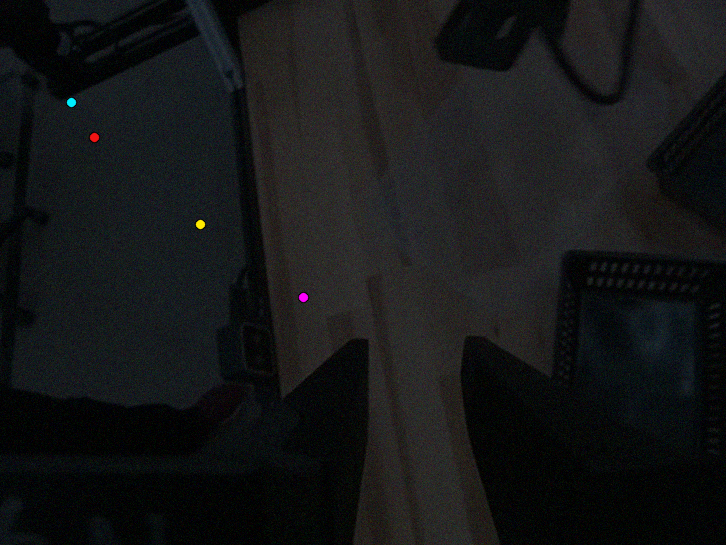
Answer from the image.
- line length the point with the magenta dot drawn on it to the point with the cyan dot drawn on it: 196.2 cm
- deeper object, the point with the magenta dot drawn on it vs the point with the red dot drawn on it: the point with the red dot drawn on it
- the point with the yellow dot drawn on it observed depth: 150.0 cm
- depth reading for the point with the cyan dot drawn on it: 193.7 cm
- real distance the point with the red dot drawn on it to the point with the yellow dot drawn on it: 68.8 cm
